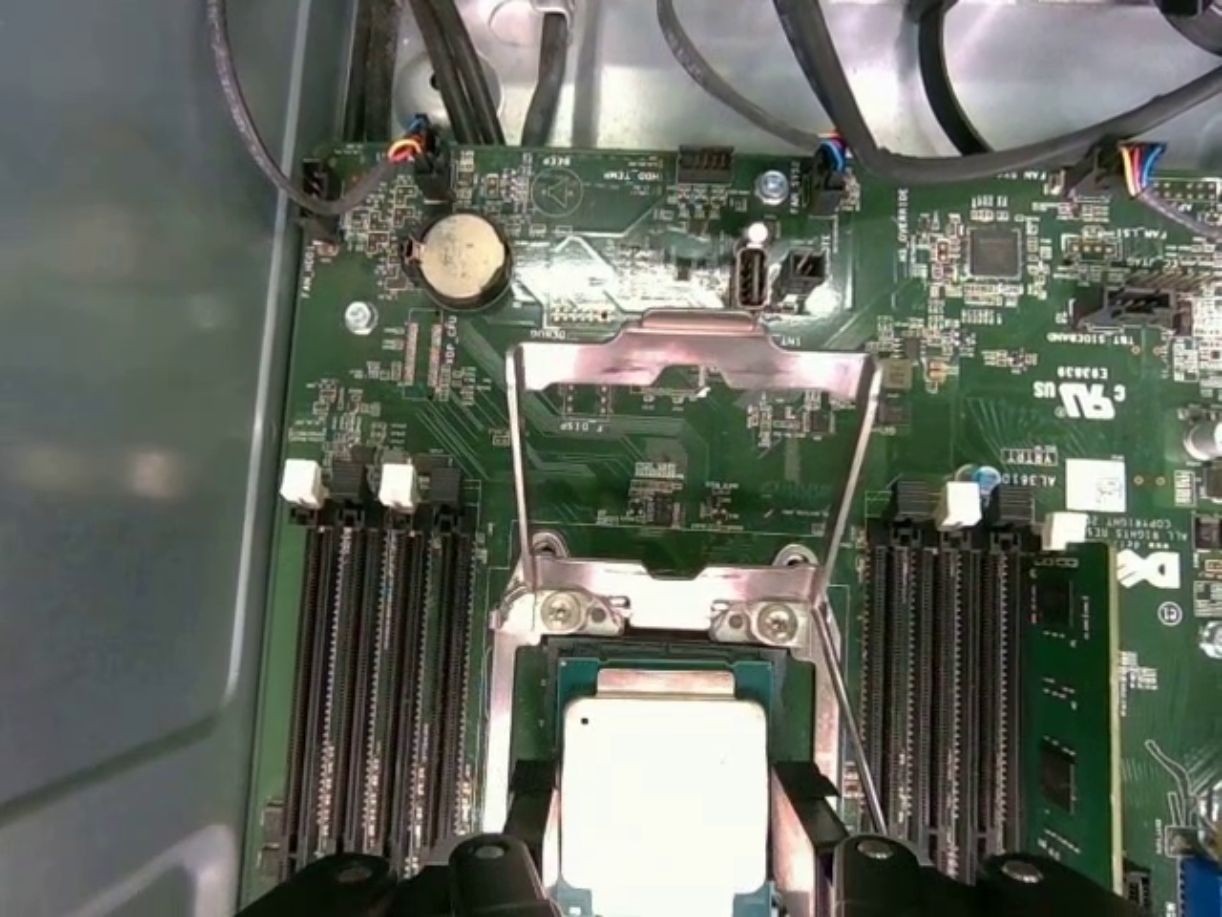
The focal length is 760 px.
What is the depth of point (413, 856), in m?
0.16
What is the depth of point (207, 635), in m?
0.15
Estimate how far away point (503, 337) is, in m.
0.17
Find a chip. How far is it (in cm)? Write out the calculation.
Pixel: (995, 247)
Endpoints: (969, 252), (1020, 252)
Size in pixels = 1020 - 969 = 51 px
True size ≈ 1.2 cm
Distance = focal length × true size / size in pixels = 760 × 1.2 / 51 = 17.9 cm
